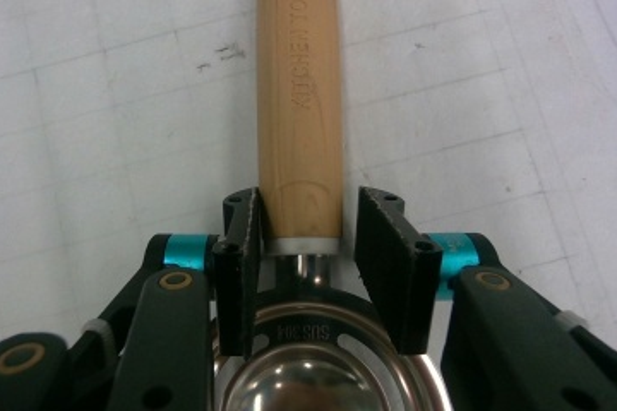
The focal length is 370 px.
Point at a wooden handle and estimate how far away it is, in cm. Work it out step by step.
Position in the image: (299, 77)
Endpoints: (260, 127), (340, 125)
Apparent span = √((340 − 260)² + (127 − 125)²) = 80 px
Actual span ≈ 1.9 cm
Distance = focal length × actual span / apparent span = 370 × 1.9 / 80 = 8.8 cm
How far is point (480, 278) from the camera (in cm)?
6.3
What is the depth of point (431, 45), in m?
0.114
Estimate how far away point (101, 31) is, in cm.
12.0
